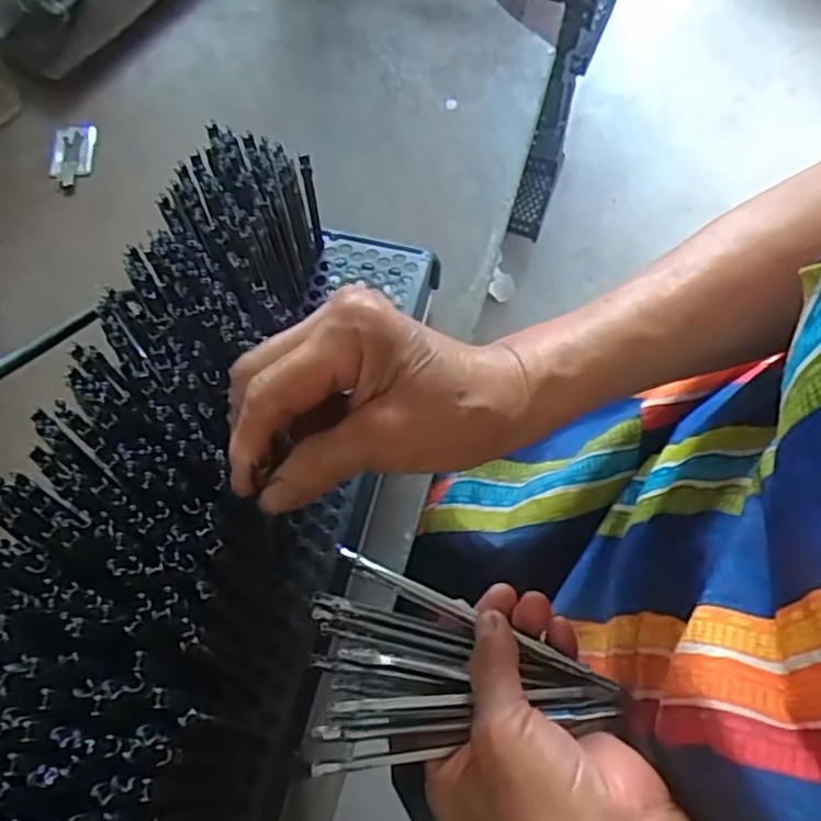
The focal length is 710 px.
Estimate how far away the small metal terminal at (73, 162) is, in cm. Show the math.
Endpoints: (78, 126), (66, 192)
Physical span ≈ 5.5 cm
Span in the image = √((78 − 66)² + (192 − 126)²) = 67 px
Distance = focal length × physical span ÷ span in the image = 710 × 5.5 ÷ 67 = 58.3 cm
